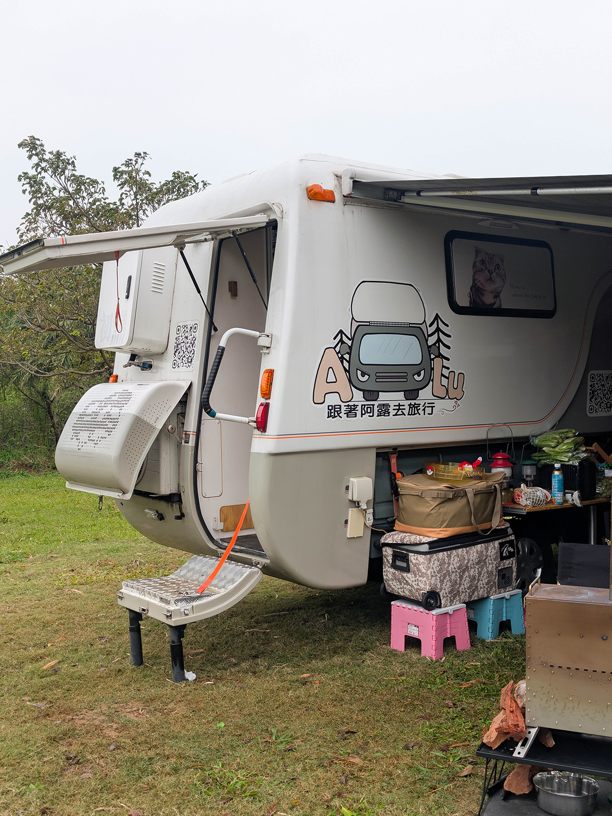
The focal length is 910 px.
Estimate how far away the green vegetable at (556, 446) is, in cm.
622.7
